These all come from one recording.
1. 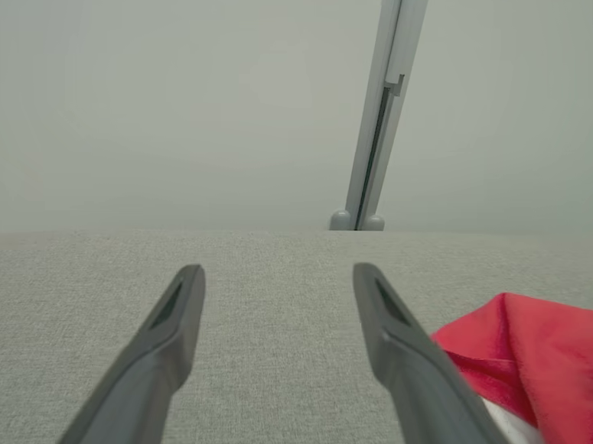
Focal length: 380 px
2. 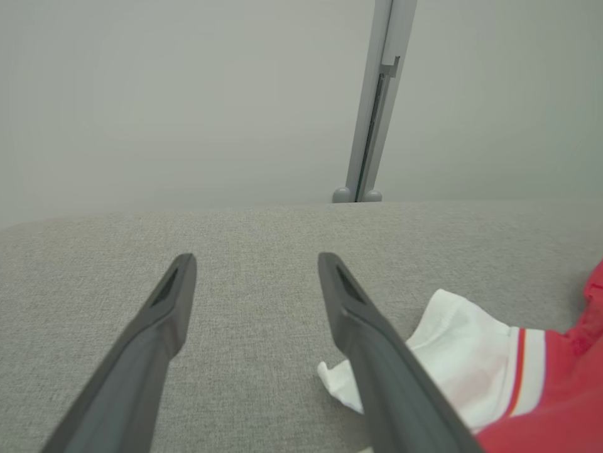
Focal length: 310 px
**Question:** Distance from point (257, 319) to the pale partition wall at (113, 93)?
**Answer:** 55.9 cm

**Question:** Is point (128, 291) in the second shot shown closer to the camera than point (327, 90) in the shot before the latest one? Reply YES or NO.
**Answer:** YES

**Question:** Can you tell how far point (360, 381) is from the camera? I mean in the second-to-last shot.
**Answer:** 23.9 cm

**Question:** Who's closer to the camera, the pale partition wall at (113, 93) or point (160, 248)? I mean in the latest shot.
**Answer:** Point (160, 248)

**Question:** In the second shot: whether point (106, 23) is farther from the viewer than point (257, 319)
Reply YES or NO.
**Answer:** YES

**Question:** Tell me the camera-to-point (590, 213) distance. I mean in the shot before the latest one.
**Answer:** 82.8 cm

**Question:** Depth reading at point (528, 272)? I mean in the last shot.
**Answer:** 28.0 cm

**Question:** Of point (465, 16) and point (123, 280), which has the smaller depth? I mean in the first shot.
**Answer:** Point (123, 280)

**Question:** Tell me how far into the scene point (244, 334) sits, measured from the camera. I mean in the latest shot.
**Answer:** 20.2 cm

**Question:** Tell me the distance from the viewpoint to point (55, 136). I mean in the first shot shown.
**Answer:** 64.4 cm

